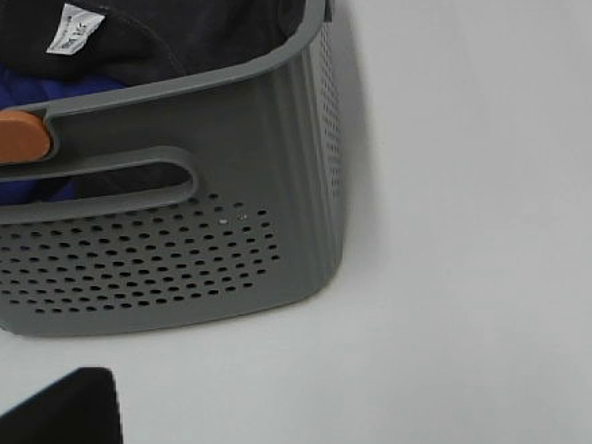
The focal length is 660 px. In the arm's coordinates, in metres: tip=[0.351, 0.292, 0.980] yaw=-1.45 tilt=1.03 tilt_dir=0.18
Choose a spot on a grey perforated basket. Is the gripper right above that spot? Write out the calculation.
Grey perforated basket: at (157, 254)
Where the gripper would land: below the picture
Error right in the picture ≈ -0.135 m
Error up in the picture ≈ 0.167 m
Picture right, in the arm's axes = (cos(yaw), sin(yaw)) = (cos(-1.45), sin(-1.45)) = (0.121, -0.993)
Picture up, in the arm's axes = (-sin(yaw), cos(yaw)) = (0.993, 0.121)
Move = error right · picture right + error up · picture up = -0.135 · (0.121, -0.993) + 0.167 · (0.993, 0.121) = (0.149, 0.154) m
New position = tip + move = (0.351, 0.292) + (0.149, 0.154) = (0.500, 0.446) m
Distance to move = √(0.149² + 0.154²) = 0.214 m
Lined up (within 0.02 m)? 0.214 ≥ 0.02, so no
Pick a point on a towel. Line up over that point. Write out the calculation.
Towel: at (186, 10)
Where the gripper would land: below the picture
Error right in the picture ≈ -0.149 m
Error up in the picture ≈ 0.368 m
Picture right, in the arm's axes = (cos(yaw), sin(yaw)) = (cos(-1.45), sin(-1.45)) = (0.121, -0.993)
Picture up, in the arm's axes = (-sin(yaw), cos(yaw)) = (0.993, 0.121)
Move = error right · picture right + error up · picture up = -0.149 · (0.121, -0.993) + 0.368 · (0.993, 0.121) = (0.347, 0.192) m
New position = tip + move = (0.351, 0.292) + (0.347, 0.192) = (0.698, 0.484) m
Distance to move = √(0.347² + 0.192²) = 0.397 m
Lined up already (within 0.02 m)? 0.397 ≥ 0.02, so no
